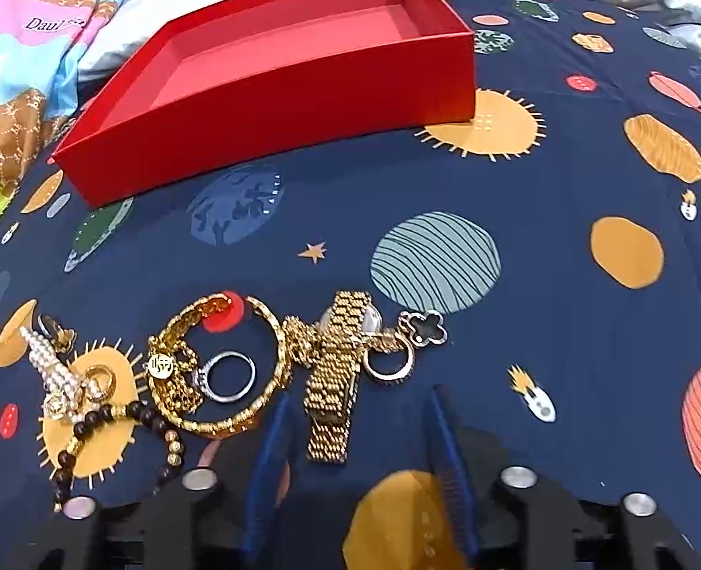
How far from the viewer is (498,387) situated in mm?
125

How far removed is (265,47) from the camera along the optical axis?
325 mm

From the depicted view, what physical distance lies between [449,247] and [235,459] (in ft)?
0.37

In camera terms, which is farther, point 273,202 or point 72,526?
point 273,202

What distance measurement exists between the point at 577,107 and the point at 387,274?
0.520 feet

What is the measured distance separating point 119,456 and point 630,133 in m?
0.29

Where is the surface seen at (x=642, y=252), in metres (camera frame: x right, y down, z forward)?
(0.119, -0.014, 0.139)

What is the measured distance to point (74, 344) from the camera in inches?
6.74

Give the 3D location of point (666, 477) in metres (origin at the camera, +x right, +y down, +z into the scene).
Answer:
(0.099, 0.060, 0.092)

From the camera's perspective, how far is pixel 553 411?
0.379ft

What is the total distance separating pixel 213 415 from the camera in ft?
0.46

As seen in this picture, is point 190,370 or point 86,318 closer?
point 190,370

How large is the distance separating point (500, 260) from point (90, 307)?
194 mm

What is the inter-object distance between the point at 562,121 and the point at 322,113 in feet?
0.42

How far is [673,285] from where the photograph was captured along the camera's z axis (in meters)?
0.13

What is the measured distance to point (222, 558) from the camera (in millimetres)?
62

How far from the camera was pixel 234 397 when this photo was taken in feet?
0.46

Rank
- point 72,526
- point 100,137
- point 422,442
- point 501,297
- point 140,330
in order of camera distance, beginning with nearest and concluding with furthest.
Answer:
point 72,526, point 422,442, point 501,297, point 140,330, point 100,137

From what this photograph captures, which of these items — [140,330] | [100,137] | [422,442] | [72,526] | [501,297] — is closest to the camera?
[72,526]

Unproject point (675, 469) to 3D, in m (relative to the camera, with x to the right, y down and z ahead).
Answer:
(0.104, 0.058, 0.092)

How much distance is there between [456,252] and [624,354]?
7.5cm

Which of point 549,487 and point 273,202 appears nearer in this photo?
point 549,487

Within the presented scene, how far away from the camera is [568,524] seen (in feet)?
0.19
